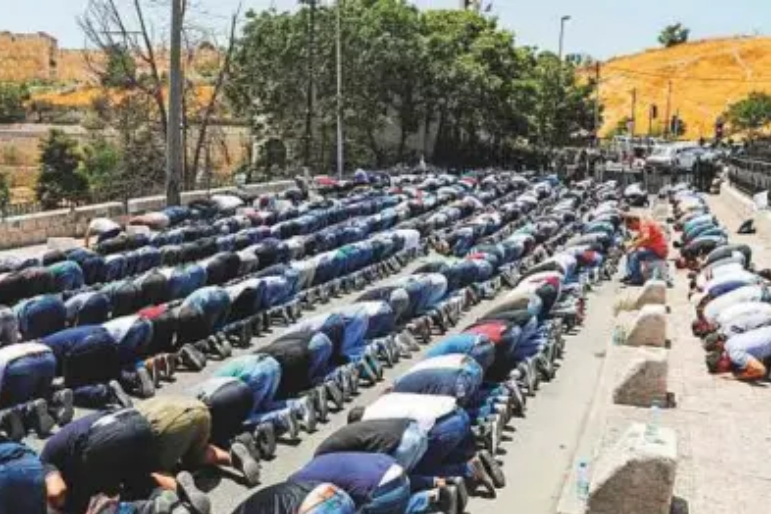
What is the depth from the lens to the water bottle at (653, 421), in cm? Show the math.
Opposite edges: (656, 400), (649, 442)
True span parallel to the image plane: about 36.0 cm
Apparent span = sqrt((656 - 649)^2 + (442 - 400)^2) = 43 px
Focal length: about 950 px
Distance = focal length * true span / apparent span = 950 * 36.0 / 43 = 795.3 cm
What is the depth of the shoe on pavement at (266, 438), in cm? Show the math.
Opposite edges: (261, 422), (269, 459)
True span parallel to the image plane: about 39.6 cm
Apparent span = sqrt((269 - 261)^2 + (459 - 422)^2) = 38 px
Distance = focal length * true span / apparent span = 950 * 39.6 / 38 = 990.0 cm
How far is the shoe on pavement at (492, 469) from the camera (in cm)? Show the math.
Opposite edges: (483, 450), (503, 487)
True span parallel to the image plane: about 40.5 cm
Apparent span = sqrt((503 - 483)^2 + (487 - 450)^2) = 42 px
Distance = focal length * true span / apparent span = 950 * 40.5 / 42 = 916.1 cm
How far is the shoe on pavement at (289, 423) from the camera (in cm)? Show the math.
Opposite edges: (287, 407), (296, 440)
True span parallel to the image plane: about 37.8 cm
Apparent span = sqrt((296 - 287)^2 + (440 - 407)^2) = 34 px
Distance = focal length * true span / apparent span = 950 * 37.8 / 34 = 1056.2 cm
